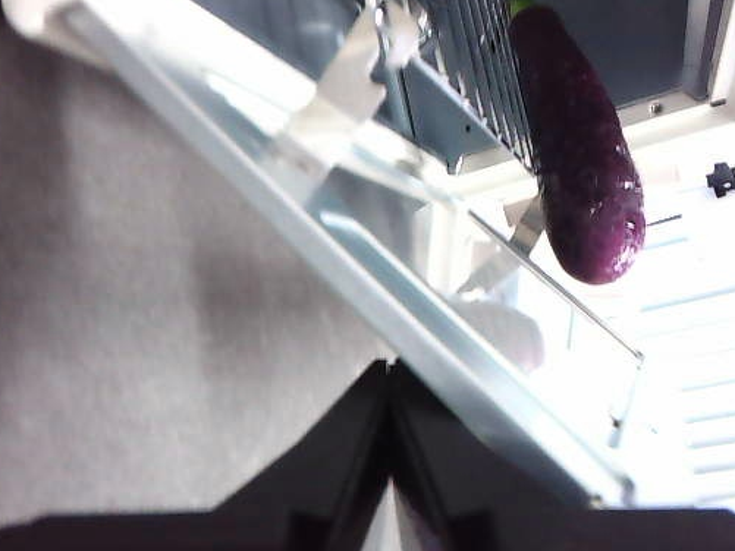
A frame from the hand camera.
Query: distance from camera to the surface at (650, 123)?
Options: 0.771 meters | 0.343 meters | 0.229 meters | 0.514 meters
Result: 0.343 meters
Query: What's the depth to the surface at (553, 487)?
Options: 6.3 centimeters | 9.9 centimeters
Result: 9.9 centimeters
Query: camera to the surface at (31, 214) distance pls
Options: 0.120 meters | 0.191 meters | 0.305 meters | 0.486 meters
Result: 0.191 meters
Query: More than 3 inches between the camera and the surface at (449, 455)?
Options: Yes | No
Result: Yes
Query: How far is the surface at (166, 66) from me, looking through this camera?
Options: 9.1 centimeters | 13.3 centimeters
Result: 13.3 centimeters
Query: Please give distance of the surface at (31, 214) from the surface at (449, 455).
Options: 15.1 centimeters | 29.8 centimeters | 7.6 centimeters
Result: 15.1 centimeters
